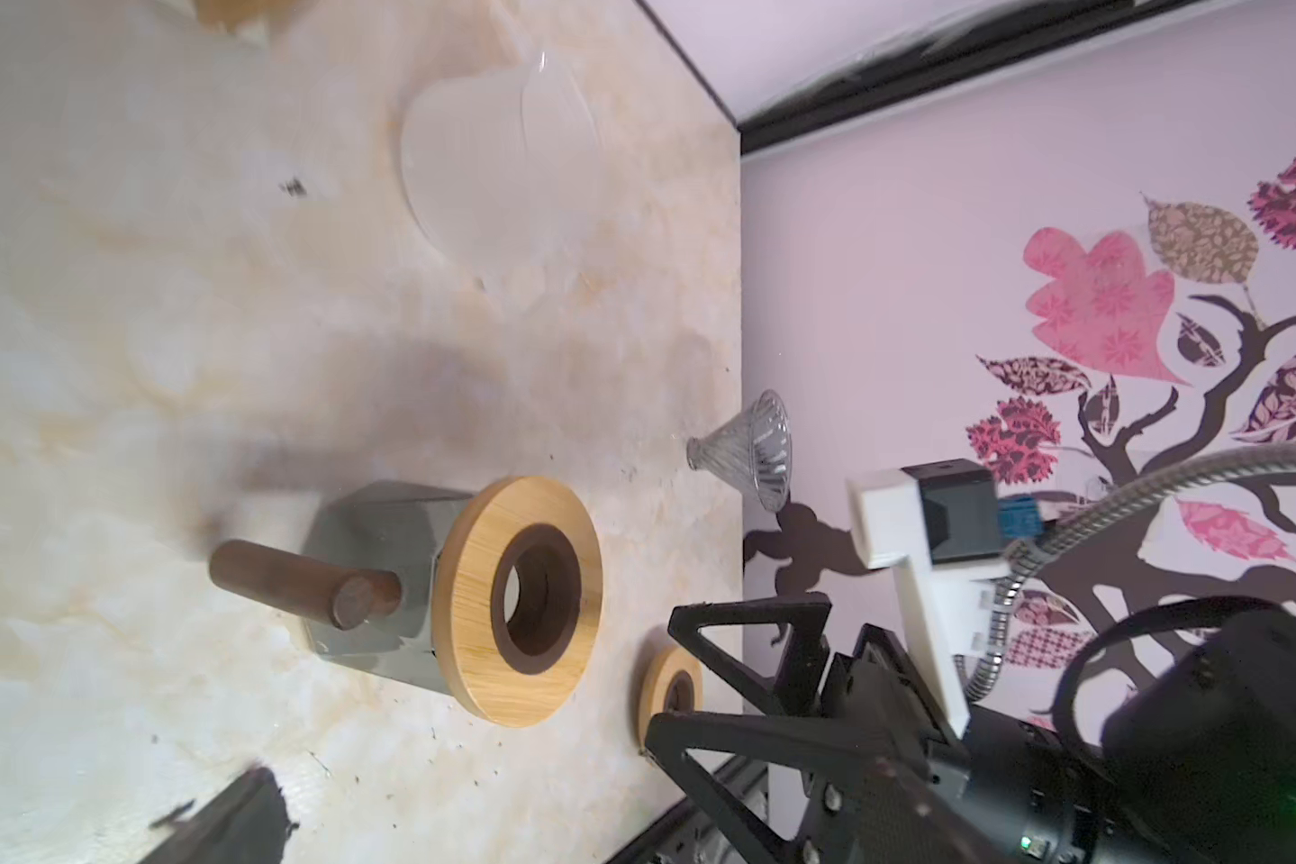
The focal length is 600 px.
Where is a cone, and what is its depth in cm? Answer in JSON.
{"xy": [741, 453], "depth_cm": 55.7}
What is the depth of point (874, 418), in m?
0.716
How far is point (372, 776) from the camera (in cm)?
31.8
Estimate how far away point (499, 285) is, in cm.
40.4
